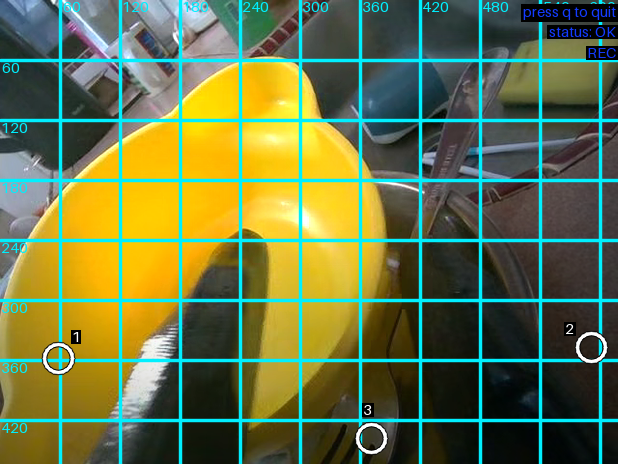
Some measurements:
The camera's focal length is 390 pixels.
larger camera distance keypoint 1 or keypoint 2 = Keypoint 1.
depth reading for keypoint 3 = 10.5 centimeters.
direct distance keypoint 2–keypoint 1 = 16.2 centimeters.
